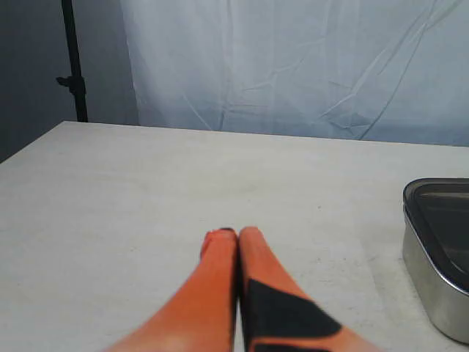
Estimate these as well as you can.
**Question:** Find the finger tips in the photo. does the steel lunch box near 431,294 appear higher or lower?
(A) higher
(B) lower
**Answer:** B

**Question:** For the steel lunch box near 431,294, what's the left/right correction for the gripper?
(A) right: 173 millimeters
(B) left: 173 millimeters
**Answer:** A

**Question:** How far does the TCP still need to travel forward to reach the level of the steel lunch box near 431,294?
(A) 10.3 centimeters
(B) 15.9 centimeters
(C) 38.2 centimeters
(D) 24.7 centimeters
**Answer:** B

